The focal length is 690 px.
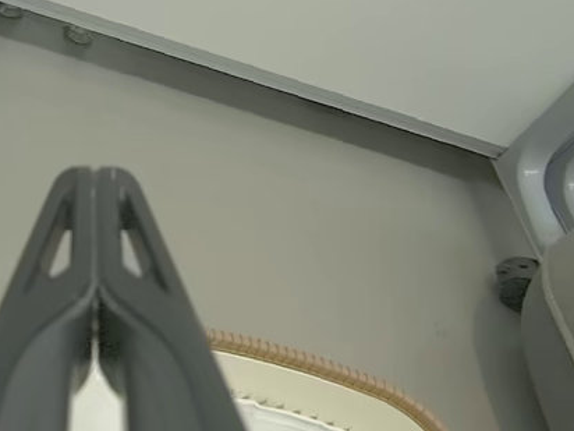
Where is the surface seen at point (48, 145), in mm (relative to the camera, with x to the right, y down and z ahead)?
(-244, -72, 682)

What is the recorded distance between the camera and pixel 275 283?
0.728 meters

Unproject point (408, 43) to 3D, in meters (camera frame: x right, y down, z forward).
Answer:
(0.133, -0.194, 0.822)

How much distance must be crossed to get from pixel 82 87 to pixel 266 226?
263 millimetres

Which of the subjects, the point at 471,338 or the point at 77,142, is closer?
the point at 77,142

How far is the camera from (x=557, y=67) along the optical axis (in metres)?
0.879

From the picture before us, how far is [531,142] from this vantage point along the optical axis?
947 millimetres

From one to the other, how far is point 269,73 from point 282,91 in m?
0.113

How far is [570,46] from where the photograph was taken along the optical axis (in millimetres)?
860

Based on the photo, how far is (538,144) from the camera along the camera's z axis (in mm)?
947

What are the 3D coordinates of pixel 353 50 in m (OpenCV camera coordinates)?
(0.073, -0.189, 0.820)

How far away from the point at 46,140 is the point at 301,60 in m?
0.312

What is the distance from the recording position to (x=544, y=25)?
833 millimetres

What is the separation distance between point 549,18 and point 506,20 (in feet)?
0.146

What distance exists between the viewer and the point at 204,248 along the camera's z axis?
70.7 cm

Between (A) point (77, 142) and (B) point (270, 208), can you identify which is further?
(B) point (270, 208)

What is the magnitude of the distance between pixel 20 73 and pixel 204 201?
0.256 m

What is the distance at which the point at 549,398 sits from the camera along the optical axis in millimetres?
733

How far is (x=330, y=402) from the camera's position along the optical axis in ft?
1.662

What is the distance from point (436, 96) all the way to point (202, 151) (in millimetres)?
291
